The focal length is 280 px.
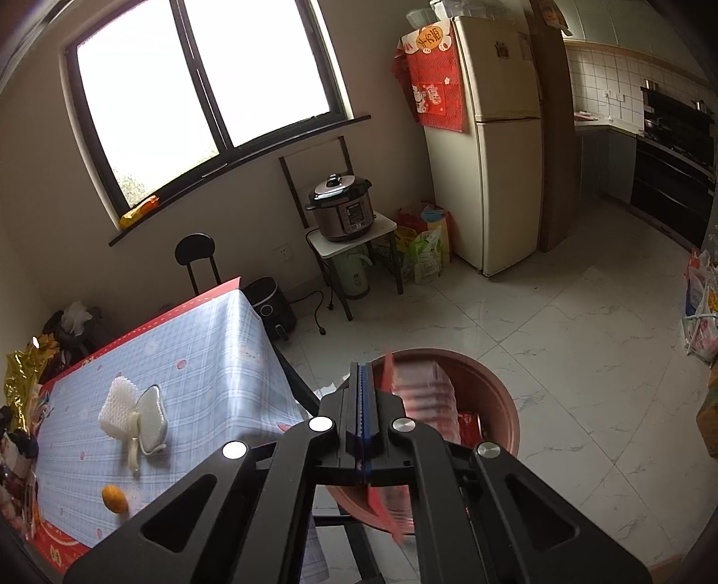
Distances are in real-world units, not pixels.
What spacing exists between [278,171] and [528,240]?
146.2 cm

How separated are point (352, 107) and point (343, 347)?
1.277 meters

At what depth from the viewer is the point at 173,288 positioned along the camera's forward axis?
4.371ft

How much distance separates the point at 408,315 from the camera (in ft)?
4.616

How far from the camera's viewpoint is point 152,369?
0.468 m

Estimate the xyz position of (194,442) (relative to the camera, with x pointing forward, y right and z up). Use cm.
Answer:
(31.6, -24.0, -21.2)

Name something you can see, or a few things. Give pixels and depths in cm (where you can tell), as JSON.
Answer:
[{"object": "red-printed clear plastic wrapper", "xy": [426, 391]}, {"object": "pressure cooker", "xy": [343, 209], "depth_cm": 112.0}, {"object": "black stool", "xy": [195, 251], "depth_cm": 100.6}, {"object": "round red-brown bin", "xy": [507, 404], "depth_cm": 29.2}, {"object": "orange", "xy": [114, 498]}, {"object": "silver sponge", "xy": [152, 418], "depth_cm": 34.1}]

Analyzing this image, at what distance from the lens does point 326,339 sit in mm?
1423

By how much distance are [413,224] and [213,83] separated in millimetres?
1398

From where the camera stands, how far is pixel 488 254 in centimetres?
132.6

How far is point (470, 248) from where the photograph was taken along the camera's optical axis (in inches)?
57.57

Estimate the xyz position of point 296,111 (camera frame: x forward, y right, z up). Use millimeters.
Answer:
(1270, -343, 1056)

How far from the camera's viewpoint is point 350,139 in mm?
1321

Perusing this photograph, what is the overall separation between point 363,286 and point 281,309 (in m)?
0.472

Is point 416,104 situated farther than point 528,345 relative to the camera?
Yes

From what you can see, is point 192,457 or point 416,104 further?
point 416,104

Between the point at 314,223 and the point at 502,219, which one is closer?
the point at 502,219

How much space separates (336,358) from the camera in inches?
51.66
